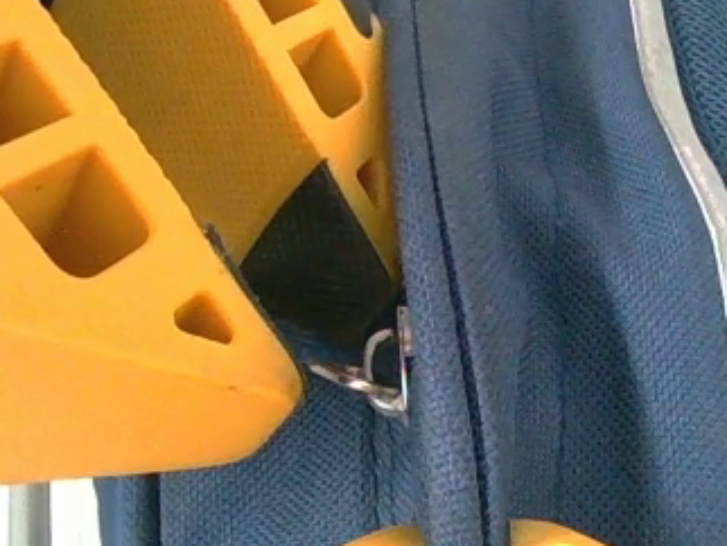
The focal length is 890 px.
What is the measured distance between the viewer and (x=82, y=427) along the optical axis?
8.4 centimetres

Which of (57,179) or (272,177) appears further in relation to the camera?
(272,177)

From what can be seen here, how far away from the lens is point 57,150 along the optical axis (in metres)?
0.08

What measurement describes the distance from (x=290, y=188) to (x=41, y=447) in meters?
0.04

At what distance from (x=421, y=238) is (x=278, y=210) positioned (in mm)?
19

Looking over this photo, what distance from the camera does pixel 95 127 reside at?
0.268 feet

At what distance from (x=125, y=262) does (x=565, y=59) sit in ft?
0.43

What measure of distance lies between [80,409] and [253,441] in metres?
0.02

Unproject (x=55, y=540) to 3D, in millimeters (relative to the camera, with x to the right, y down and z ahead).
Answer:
(-100, 88, 308)

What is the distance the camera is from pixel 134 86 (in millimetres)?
115

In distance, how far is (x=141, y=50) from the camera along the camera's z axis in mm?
112

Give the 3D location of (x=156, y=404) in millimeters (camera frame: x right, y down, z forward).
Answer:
(-19, 12, 84)

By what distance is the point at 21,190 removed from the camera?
0.08 m

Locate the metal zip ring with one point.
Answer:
(373,368)

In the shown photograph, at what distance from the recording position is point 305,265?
11.4cm

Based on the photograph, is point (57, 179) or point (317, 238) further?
point (317, 238)

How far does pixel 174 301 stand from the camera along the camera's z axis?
0.08m
